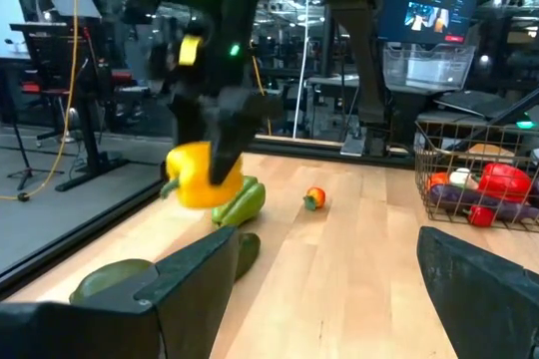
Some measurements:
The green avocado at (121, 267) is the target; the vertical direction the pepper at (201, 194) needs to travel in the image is down.
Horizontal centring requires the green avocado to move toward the right.
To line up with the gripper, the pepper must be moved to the right in this image.
